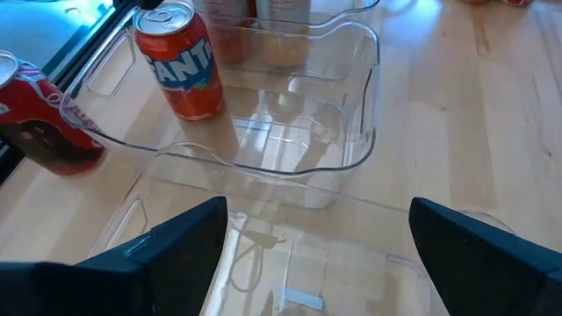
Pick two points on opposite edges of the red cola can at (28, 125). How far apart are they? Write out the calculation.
True size ≈ 6.0 cm
Edge pixels: (10, 143), (61, 94)
Size in pixels = √((61 - 10)² + (143 - 94)²) = 71 px
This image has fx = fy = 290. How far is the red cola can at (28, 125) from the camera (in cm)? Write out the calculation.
Depth = focal length · true size / size in pixels = 290 · 6.0 / 71 = 24.5 cm
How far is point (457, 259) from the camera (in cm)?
7.8
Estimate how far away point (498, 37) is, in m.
0.427
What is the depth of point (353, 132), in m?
0.339
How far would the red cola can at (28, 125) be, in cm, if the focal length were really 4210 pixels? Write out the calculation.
Depth = focal length · true size / size in pixels = 4210 · 6.0 / 71 = 355.8 cm
